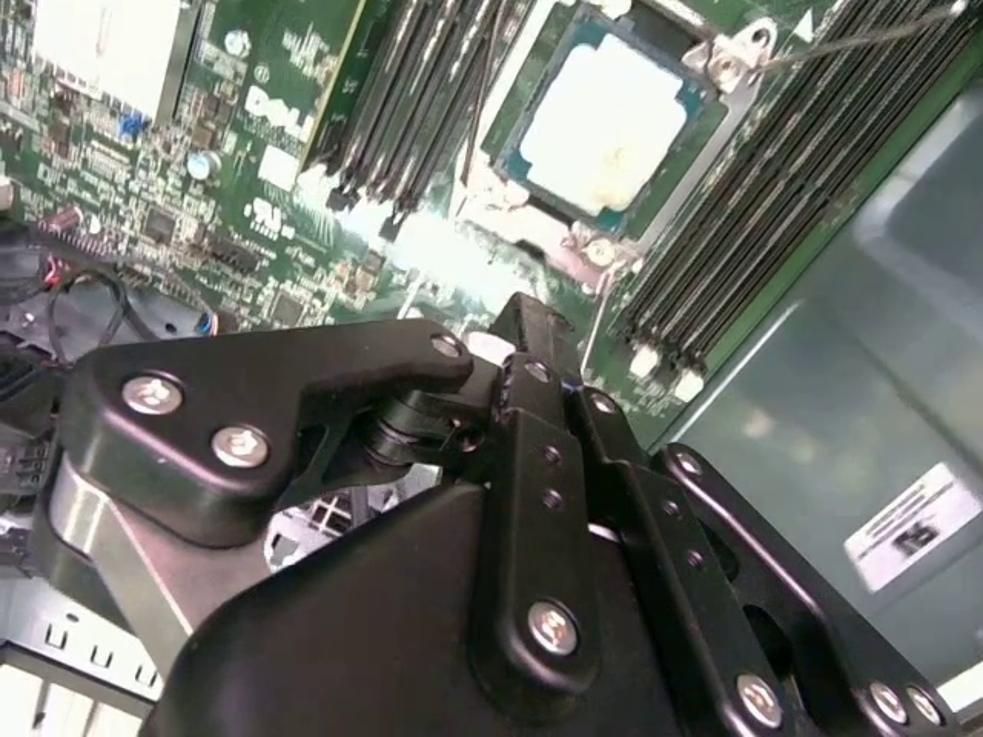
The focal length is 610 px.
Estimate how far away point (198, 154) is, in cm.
22.4
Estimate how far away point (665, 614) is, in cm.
7.7
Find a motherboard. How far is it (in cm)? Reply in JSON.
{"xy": [639, 165], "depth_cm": 20.3}
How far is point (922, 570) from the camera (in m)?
0.129
